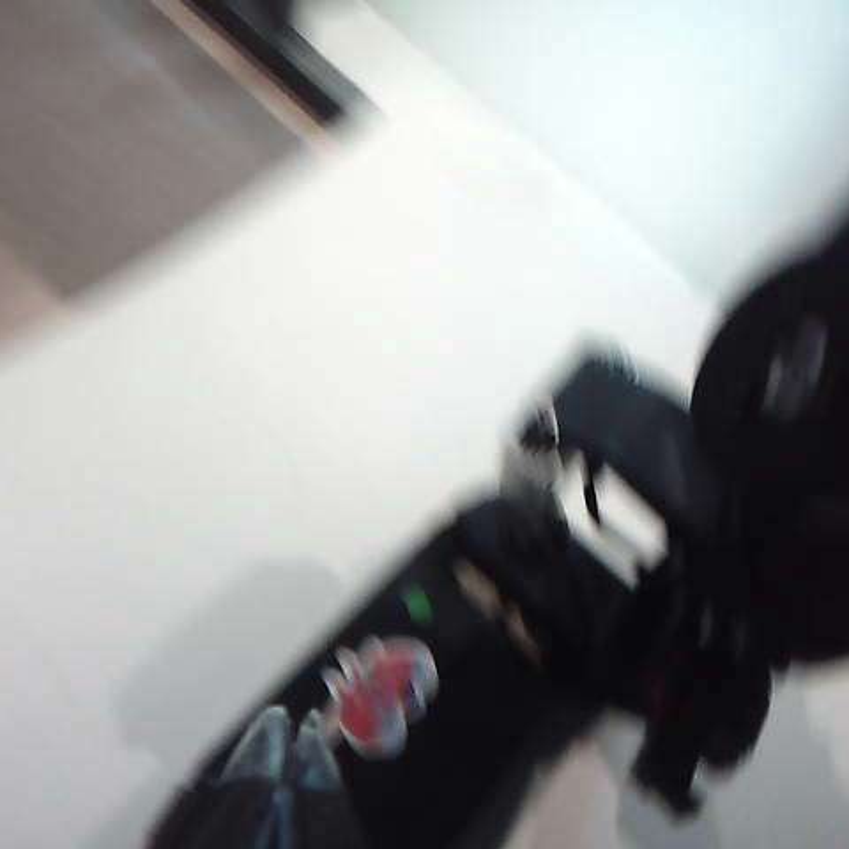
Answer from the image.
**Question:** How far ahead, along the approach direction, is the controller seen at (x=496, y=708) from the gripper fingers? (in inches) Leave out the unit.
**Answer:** 6.3

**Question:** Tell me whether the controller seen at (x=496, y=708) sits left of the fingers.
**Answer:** no

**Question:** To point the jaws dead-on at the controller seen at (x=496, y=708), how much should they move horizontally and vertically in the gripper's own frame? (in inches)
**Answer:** right: 2.3 / down: 6.7

